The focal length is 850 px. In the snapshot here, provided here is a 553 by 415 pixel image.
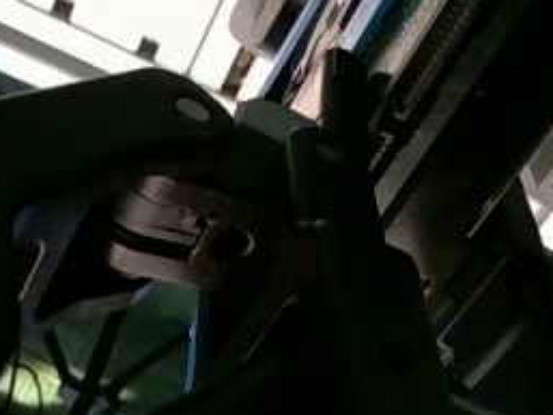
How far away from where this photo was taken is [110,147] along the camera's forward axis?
0.100 m

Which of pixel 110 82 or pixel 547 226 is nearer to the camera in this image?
pixel 110 82

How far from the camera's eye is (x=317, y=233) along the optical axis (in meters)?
0.098

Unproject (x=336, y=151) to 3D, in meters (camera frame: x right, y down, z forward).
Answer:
(0.008, -0.008, 0.118)

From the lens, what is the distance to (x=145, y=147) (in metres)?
0.103

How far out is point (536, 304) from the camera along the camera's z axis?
0.121 metres

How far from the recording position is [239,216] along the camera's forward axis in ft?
0.368

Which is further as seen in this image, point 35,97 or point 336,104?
point 336,104

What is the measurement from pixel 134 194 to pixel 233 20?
267mm

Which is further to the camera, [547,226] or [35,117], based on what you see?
[547,226]

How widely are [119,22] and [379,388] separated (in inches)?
12.66

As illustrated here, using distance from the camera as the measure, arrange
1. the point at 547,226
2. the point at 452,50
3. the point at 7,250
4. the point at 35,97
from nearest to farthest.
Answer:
the point at 7,250
the point at 35,97
the point at 452,50
the point at 547,226

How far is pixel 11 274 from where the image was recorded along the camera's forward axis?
0.078 meters

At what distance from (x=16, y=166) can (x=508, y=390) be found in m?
0.071

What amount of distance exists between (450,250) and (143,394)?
1553 mm

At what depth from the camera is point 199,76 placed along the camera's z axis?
38.5 centimetres

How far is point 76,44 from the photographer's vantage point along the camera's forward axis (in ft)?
1.254

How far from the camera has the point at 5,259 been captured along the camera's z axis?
0.079m

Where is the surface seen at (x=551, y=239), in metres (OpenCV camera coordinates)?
(0.136, 0.016, 0.411)

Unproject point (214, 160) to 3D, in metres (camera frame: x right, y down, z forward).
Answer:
(-0.008, -0.006, 0.112)

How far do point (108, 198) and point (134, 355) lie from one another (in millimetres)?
1439

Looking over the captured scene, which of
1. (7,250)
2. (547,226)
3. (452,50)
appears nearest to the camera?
(7,250)
